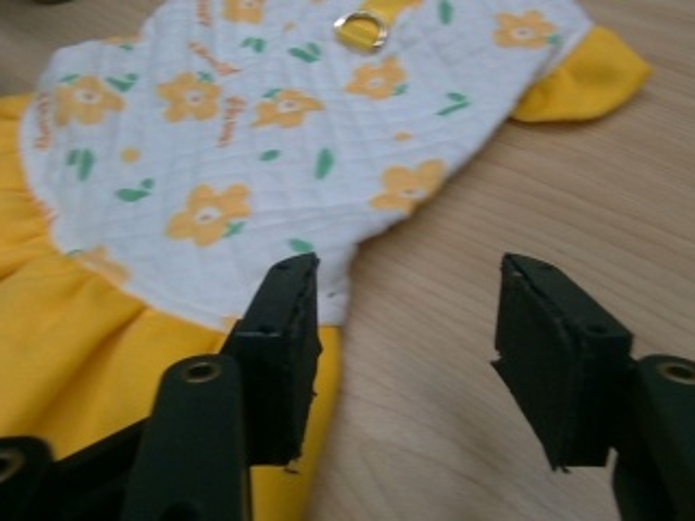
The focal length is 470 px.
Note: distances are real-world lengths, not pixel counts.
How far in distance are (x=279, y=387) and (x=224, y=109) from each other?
0.162 meters

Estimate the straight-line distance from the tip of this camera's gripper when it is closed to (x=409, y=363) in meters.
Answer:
0.040

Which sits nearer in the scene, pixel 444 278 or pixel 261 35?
pixel 444 278

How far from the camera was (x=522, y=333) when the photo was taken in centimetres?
8.6

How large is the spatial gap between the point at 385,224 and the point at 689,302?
0.329 feet

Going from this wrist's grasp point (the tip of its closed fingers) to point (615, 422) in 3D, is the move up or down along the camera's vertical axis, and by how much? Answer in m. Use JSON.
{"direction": "down", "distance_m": 0.018}

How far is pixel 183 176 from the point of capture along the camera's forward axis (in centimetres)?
18.3

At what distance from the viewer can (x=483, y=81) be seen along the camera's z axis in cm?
19.4

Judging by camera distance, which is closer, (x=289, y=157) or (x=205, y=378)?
(x=205, y=378)

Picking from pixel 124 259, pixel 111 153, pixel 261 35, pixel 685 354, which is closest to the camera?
pixel 685 354

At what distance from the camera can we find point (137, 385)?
13.1 cm

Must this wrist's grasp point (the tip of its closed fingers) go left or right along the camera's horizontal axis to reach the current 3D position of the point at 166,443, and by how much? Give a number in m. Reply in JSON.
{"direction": "left", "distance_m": 0.035}

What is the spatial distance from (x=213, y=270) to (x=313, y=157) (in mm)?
58

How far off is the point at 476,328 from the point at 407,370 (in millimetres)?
26

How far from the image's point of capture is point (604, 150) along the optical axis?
0.186m

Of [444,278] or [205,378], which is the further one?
[444,278]

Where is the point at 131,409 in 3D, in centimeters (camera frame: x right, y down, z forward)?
(-5.5, 3.8, 12.3)

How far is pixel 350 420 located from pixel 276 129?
0.117 meters

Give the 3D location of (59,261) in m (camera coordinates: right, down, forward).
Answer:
(-0.101, 0.000, 0.170)

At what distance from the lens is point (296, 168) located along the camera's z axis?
0.178 metres

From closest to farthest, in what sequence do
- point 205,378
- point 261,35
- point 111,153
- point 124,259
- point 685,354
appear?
point 205,378 → point 685,354 → point 124,259 → point 111,153 → point 261,35

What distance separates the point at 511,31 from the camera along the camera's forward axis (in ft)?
0.681

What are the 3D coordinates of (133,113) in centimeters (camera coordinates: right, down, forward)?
(-9.4, -6.5, 21.2)

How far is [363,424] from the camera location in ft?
0.439

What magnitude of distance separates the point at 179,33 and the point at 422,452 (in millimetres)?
219

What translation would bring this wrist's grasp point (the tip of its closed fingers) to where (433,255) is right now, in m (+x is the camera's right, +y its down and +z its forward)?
(0.016, -0.008, 0.053)

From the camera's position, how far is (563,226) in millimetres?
167
